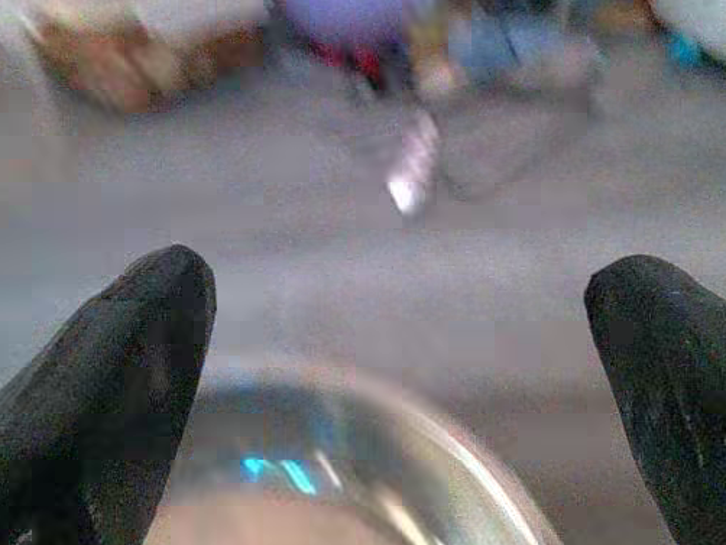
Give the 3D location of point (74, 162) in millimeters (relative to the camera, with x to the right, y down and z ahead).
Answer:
(-136, -52, 272)

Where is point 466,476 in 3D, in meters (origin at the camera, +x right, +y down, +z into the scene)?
(0.026, 0.051, 0.151)

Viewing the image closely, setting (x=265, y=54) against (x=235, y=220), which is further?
(x=265, y=54)

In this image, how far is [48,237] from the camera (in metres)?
0.227

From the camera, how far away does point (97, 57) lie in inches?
11.99

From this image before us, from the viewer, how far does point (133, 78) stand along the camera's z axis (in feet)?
1.053

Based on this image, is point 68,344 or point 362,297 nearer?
point 68,344

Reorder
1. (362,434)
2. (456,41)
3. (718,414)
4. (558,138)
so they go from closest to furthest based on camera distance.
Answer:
1. (718,414)
2. (362,434)
3. (558,138)
4. (456,41)

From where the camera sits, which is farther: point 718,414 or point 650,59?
point 650,59

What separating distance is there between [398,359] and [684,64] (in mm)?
301

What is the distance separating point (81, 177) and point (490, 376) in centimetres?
20.1

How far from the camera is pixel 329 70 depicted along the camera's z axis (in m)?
0.358

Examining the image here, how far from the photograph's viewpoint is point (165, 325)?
0.078 metres

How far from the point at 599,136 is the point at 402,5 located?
15.8cm

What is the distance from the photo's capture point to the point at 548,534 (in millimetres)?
137

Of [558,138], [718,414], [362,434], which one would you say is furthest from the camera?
[558,138]

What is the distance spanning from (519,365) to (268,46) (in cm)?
29.5

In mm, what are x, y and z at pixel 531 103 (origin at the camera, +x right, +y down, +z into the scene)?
(92, -93, 317)

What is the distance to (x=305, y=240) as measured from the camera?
0.746 ft

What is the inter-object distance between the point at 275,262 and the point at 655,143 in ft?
0.651

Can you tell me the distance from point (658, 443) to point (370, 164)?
0.209 m

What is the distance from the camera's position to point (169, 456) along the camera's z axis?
3.25 inches

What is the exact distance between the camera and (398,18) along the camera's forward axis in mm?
367
